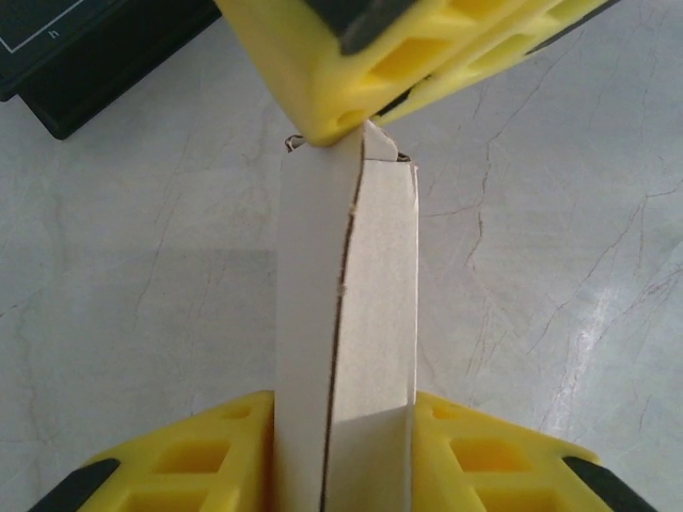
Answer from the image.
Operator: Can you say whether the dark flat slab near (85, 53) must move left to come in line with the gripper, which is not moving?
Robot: Nope.
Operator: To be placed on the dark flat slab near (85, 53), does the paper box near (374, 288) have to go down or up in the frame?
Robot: Up.
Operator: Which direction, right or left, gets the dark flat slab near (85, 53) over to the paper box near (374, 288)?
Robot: Right.
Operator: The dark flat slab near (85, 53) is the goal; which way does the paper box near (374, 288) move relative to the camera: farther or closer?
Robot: Farther.
